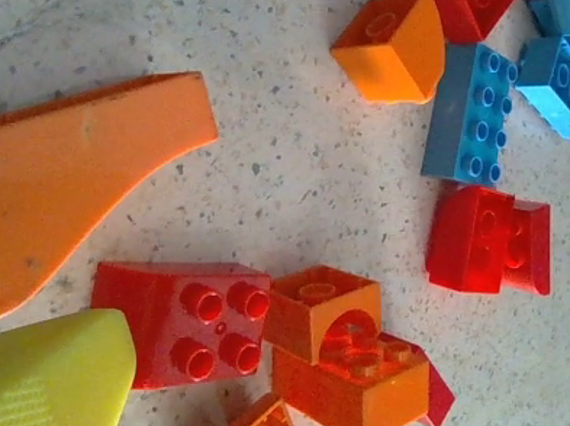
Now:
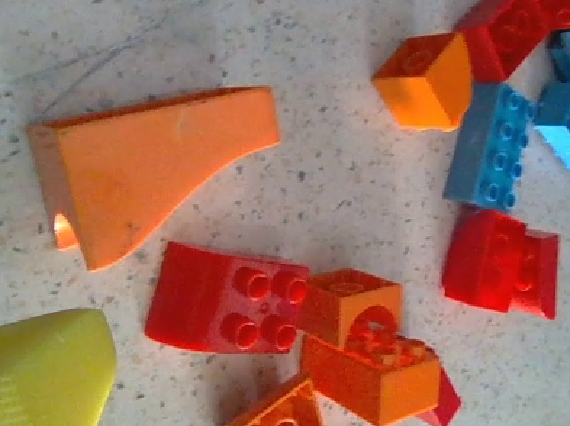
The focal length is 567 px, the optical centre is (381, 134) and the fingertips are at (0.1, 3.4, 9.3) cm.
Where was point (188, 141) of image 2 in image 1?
[101, 147]
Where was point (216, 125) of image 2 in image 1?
[136, 124]
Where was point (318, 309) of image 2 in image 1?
[285, 321]
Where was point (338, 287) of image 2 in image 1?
[308, 291]
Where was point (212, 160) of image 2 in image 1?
[135, 166]
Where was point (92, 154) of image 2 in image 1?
out of view
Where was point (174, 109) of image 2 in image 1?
[77, 110]
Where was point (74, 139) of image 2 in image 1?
out of view
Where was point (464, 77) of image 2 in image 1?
[436, 41]
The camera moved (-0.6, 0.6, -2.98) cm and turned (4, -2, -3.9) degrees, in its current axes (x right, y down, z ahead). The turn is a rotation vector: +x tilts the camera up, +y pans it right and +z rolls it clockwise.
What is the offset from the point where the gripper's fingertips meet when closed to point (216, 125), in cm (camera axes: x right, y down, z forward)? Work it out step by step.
In image 1: (136, 124)
Lens distortion: small
Corrected for the turn = (136, 124) rotated by (-4, 2, 3.9) degrees = (159, 148)
Shift in x = 159 − 216 = -57 px
Pixels from centre = 159 − 381 = -222 px
Depth = (focal length × move right − pixels from centre × move ahead) ÷ shift = (567 × (-0.6) − (-222) × (-2.98)) ÷ (-57) = (-340.2 − 661.56) ÷ (-57) = -1001.76 ÷ (-57) = 17.6 cm
Right of the camera = (x − centre x) × depth ÷ focal length = (216 − 381) × 17.6 ÷ 567 = -5.1 cm
Down from the camera = (y − centre y) × depth ÷ focal length = (125 − 134) × 17.6 ÷ 567 = -0.3 cm
Offset = (right, down, depth) − fingertips = (-5.1, -0.3, 17.6) − (0.1, 3.4, 9.3) = (-5.2, -3.7, 8.3) cm
Would the fingertips close on that exact spot? no
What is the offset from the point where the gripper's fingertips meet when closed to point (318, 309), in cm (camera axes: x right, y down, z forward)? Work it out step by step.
In image 1: (285, 321)
Lens distortion: small
Corrected for the turn = (285, 321) rotated by (-4, 2, 3.9) degrees = (289, 358)
Shift in y = 358 − 309 = 49 px
Pixels from centre = 358 − 134 = 224 px
Depth = (focal length × move down − pixels from centre × move ahead) ÷ shift = (567 × 0.6 − 224 × (-2.98)) ÷ 49 = (340.2 − (-667.52)) ÷ 49 = 1007.72 ÷ 49 = 20.6 cm
Right of the camera = (x − centre x) × depth ÷ focal length = (318 − 381) × 20.6 ÷ 567 = -2.3 cm
Down from the camera = (y − centre y) × depth ÷ focal length = (309 − 134) × 20.6 ÷ 567 = 6.4 cm
Offset = (right, down, depth) − fingertips = (-2.3, 6.4, 20.6) − (0.1, 3.4, 9.3) = (-2.4, 3.0, 11.3) cm
Would the fingertips close on that exact spot? no
